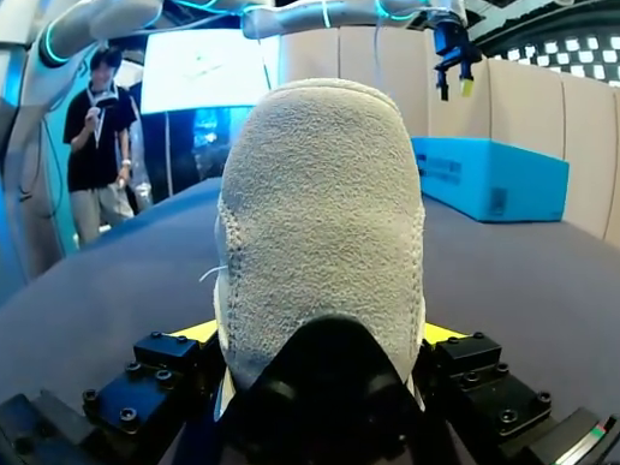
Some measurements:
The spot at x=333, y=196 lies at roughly 3 inches from the camera.
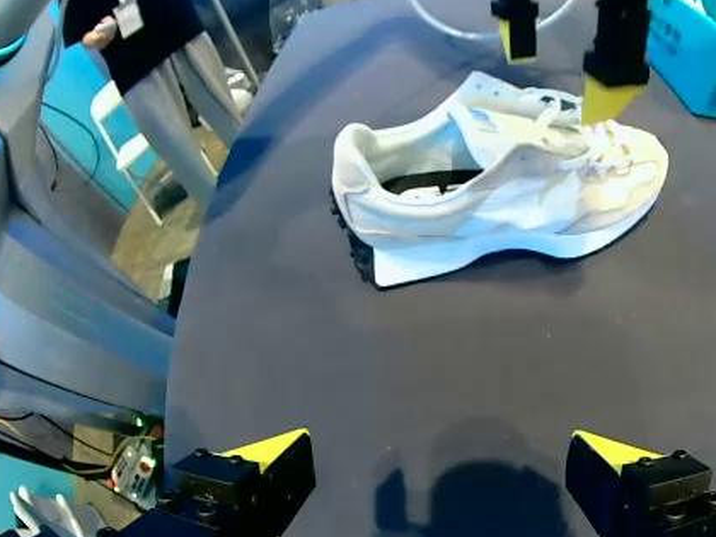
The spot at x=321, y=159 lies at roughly 16 inches from the camera.
